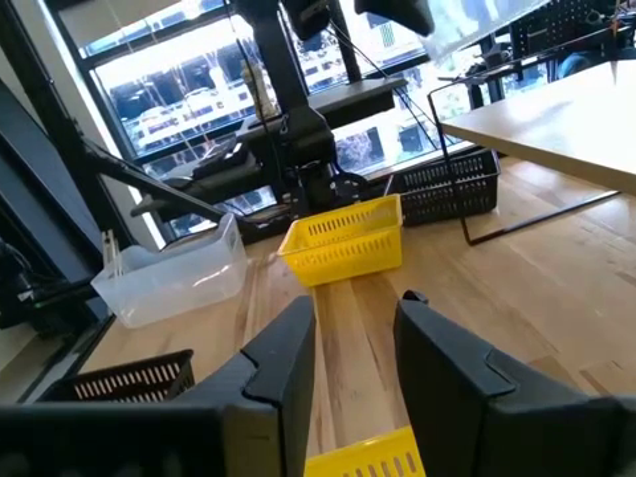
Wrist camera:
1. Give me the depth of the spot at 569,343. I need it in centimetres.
32.3 cm
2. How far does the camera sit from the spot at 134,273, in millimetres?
564 mm
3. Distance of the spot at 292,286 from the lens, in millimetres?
557 mm
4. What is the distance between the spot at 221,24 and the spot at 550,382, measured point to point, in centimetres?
352.4 cm
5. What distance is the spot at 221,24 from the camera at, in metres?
3.128 m
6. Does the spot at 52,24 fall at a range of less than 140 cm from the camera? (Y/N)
N
